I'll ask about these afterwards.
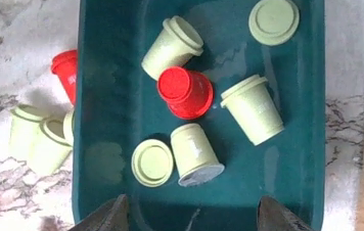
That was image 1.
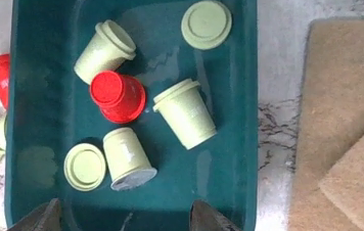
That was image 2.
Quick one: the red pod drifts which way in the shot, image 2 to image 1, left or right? right
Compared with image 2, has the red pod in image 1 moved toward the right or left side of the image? right
